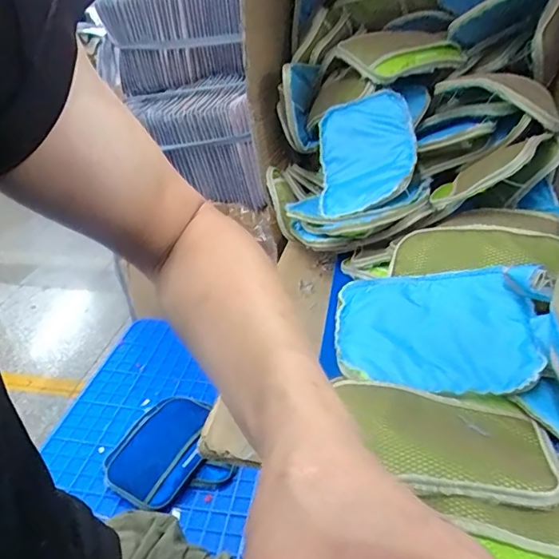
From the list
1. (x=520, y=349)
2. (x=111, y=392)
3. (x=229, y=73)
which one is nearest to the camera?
(x=520, y=349)

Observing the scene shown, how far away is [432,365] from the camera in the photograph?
0.46 meters

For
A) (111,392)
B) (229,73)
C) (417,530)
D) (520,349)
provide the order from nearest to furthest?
(417,530)
(520,349)
(111,392)
(229,73)

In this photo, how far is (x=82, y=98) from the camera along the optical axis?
264 millimetres

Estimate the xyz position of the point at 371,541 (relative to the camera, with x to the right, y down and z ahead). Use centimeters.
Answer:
(2.8, 7.9, 14.4)

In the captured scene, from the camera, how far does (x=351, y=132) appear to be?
697 millimetres

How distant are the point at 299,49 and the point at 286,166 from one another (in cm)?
19.6

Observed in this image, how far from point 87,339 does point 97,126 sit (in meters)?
1.54

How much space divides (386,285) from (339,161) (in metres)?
0.24

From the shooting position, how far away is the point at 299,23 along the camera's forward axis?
0.85m

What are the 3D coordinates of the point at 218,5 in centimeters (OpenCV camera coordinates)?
(-13.8, -61.9, 108.2)

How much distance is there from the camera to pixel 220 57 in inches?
43.64

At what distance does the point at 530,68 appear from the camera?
2.352ft

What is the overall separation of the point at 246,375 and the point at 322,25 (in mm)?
752

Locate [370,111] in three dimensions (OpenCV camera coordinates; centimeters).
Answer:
(13.0, -24.2, 68.7)

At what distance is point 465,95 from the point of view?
70.6 cm

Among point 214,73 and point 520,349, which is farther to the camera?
point 214,73

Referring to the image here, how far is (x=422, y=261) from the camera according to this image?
565 mm

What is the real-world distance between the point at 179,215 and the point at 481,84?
1.695 feet

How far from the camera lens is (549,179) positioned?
643 millimetres

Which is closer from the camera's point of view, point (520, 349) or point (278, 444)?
point (278, 444)

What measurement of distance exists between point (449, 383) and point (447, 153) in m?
0.36

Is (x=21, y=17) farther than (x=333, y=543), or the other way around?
(x=21, y=17)
